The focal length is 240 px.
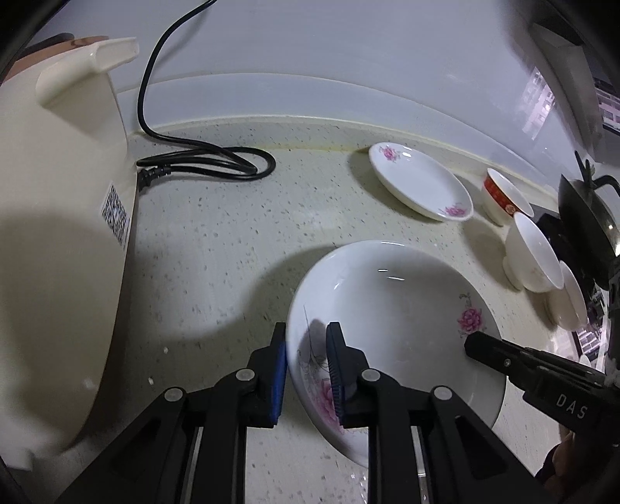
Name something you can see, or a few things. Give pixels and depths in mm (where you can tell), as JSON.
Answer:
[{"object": "cream appliance", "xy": [58, 233]}, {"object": "black pot", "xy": [589, 217]}, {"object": "red-sided bowl", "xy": [502, 198], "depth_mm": 258}, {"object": "white bowl", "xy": [533, 258]}]

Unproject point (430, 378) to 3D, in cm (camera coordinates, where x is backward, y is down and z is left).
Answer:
(-13.6, 7.7, -8.6)

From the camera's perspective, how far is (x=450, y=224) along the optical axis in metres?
0.27

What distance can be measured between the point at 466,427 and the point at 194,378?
14.0 cm

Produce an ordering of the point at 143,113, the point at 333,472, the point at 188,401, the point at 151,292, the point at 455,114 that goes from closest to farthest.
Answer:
1. the point at 188,401
2. the point at 333,472
3. the point at 151,292
4. the point at 143,113
5. the point at 455,114

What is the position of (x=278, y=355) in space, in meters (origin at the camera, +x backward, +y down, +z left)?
(-0.089, 0.035, 0.011)

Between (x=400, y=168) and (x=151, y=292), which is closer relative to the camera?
(x=151, y=292)

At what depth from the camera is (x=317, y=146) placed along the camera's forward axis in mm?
279

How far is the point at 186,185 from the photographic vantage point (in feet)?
0.68

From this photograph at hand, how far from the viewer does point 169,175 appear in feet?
0.69

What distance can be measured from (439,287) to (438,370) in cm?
6.2

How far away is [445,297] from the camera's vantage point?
0.16 metres

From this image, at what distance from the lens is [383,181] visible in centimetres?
24.2

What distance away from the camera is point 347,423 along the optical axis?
0.06 metres

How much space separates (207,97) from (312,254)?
0.672 feet

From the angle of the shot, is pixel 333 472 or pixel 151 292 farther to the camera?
pixel 151 292

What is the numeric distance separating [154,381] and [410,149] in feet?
1.28

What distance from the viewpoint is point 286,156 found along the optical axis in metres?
0.27
